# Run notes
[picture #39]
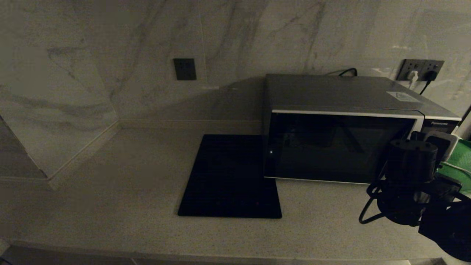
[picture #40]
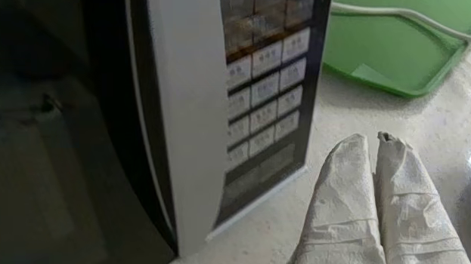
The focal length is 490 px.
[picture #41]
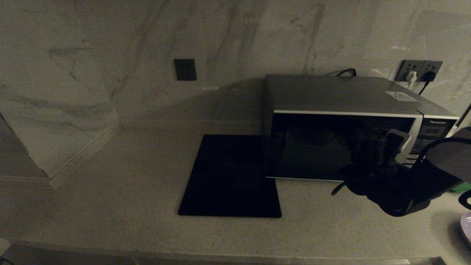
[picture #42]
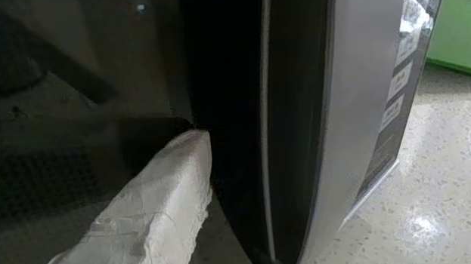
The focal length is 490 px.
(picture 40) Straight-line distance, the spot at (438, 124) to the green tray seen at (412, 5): 22.3cm.
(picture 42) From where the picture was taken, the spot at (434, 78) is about 39.1cm away.
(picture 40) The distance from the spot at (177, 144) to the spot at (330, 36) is 36.9cm.
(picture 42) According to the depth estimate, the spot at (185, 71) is 13.0cm from the camera.
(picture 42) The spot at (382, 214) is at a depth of 29.2cm.
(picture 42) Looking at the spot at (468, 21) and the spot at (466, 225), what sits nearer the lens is the spot at (466, 225).
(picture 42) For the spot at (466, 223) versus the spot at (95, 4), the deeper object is the spot at (466, 223).
